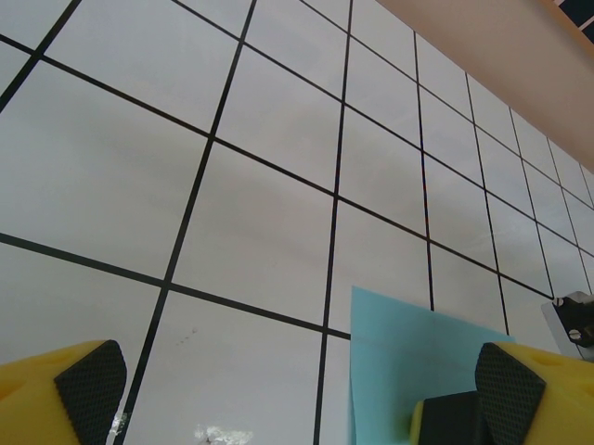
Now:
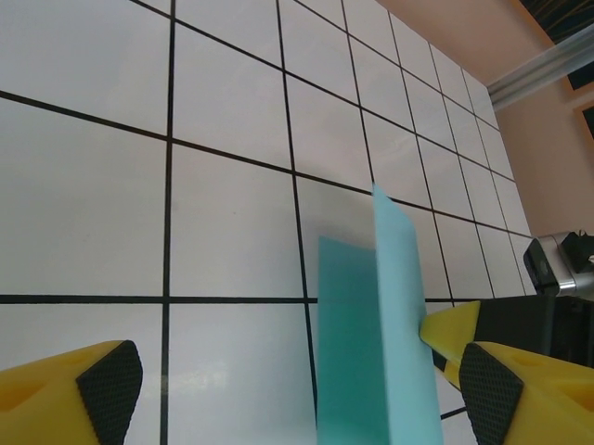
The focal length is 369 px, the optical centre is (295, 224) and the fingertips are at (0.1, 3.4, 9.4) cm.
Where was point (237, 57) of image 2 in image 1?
[386, 136]
